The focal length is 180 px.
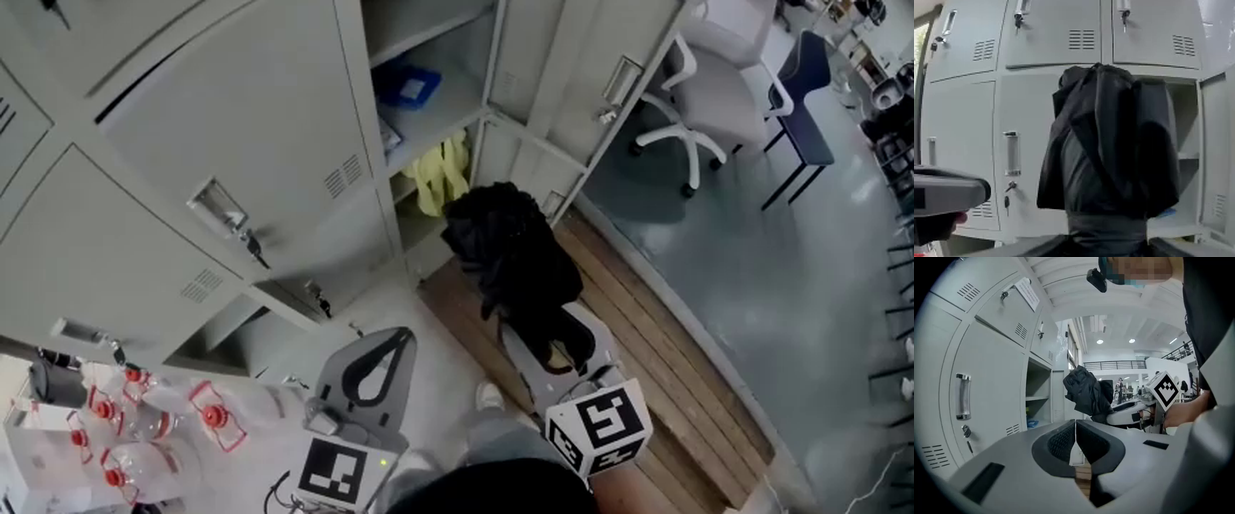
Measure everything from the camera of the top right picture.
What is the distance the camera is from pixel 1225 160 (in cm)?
33.1

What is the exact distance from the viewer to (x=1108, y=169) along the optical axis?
0.092m

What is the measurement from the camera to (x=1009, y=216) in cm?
41.7

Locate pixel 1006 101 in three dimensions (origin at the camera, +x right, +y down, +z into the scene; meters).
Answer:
(-0.172, -0.068, 0.447)

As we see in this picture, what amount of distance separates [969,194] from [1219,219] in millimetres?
525

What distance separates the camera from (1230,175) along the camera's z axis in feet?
0.998

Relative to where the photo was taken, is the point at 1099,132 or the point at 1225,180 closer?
the point at 1099,132

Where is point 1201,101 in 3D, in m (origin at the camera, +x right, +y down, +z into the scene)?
(0.346, -0.082, 0.413)

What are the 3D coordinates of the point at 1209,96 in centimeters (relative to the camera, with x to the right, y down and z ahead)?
(35.4, -9.6, 38.8)

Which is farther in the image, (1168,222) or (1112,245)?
(1168,222)

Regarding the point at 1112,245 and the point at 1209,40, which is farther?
the point at 1209,40

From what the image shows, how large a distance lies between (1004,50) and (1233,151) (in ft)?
2.111

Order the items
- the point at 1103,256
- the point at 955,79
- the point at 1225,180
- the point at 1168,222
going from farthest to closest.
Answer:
the point at 955,79 > the point at 1168,222 > the point at 1225,180 > the point at 1103,256

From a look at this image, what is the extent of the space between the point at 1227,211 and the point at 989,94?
2.249ft

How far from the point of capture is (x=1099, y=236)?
0.088m

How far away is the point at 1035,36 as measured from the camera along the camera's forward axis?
1.555 feet

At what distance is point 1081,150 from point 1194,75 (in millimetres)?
488

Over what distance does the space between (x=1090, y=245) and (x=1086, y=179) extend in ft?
0.130

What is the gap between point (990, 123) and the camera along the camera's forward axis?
46.1 centimetres

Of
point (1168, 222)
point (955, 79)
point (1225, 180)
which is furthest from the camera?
point (955, 79)

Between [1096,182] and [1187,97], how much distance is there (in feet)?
1.973

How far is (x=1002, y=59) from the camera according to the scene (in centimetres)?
48.3

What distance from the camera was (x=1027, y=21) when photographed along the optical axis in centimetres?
48.2
